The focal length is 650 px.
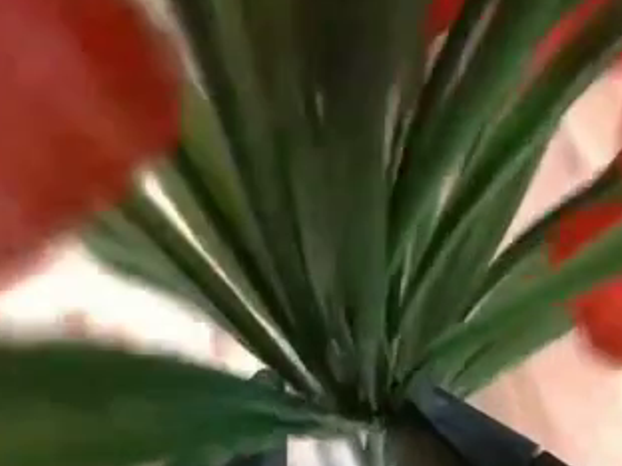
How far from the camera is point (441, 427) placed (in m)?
0.08

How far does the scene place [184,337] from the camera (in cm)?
33.7

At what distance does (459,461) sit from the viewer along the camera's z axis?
72mm

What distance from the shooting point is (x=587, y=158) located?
37.4cm

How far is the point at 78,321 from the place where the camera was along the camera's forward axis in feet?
1.15

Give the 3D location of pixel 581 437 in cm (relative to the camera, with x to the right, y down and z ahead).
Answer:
(11.9, 9.0, 28.1)

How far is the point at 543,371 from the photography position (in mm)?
302

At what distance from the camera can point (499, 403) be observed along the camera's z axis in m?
0.29

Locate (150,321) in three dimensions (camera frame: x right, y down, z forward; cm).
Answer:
(-8.7, 4.8, 34.5)

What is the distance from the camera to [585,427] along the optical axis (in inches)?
11.17

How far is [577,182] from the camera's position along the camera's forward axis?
0.37m
